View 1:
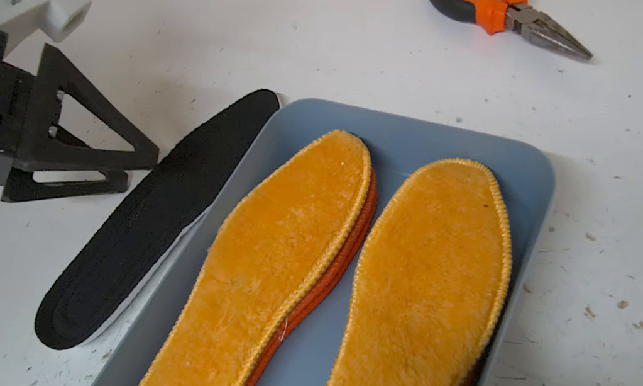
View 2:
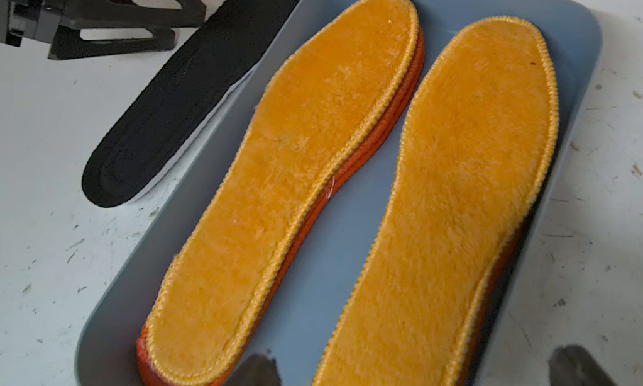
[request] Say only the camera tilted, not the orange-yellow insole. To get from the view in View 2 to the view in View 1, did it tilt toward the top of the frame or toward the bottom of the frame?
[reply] toward the top of the frame
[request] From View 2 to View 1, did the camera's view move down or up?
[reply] up
